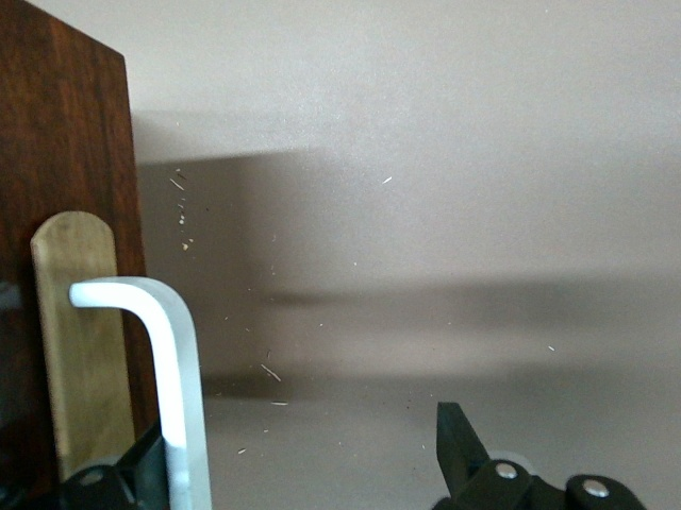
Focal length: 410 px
How far must I translate sideways so my jaws align with the white U-shaped bar handle?
Answer:
5 cm to the left
Teleop question: on the wrist feed, do I drive up or down to aim at the white U-shaped bar handle?
Answer:
up
Give me the depth of the white U-shaped bar handle.
Answer:
~12 cm
